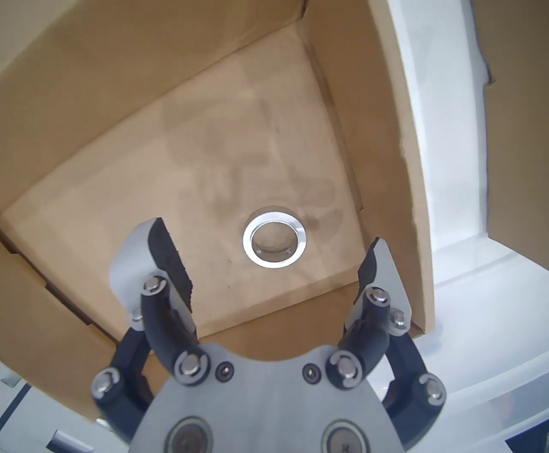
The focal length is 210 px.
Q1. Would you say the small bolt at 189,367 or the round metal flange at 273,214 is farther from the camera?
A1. the round metal flange

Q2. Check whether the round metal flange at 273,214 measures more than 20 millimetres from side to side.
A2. yes

